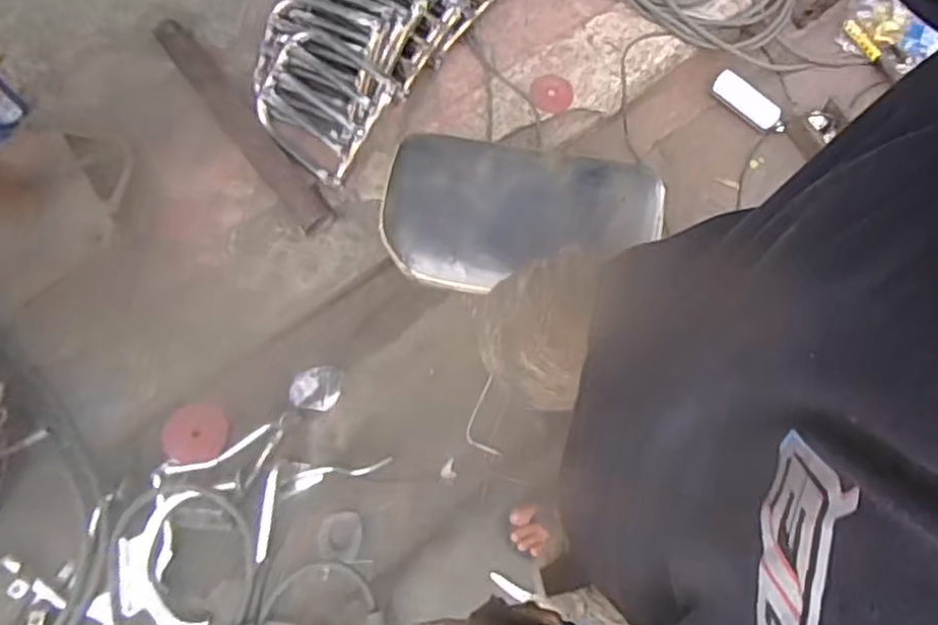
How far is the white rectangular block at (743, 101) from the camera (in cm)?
156.4
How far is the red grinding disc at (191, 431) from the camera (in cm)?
123.6
